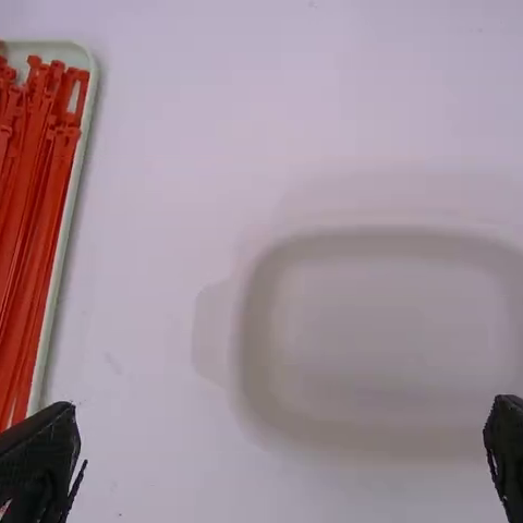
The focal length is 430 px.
Q: From fingertips to the shallow white plastic dish at pixel x=381, y=335, what's the distance?
A: 0.201 meters
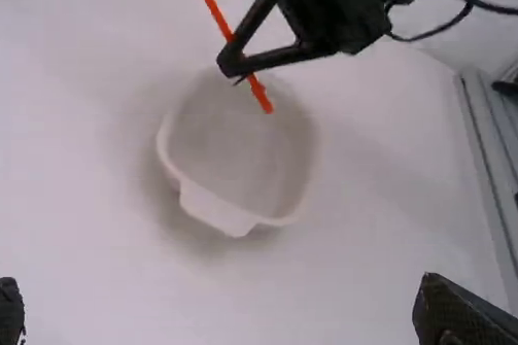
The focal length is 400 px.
Q: From fingertips to the shallow white plastic dish at pixel x=237, y=162, what's the distance?
A: 0.309 meters
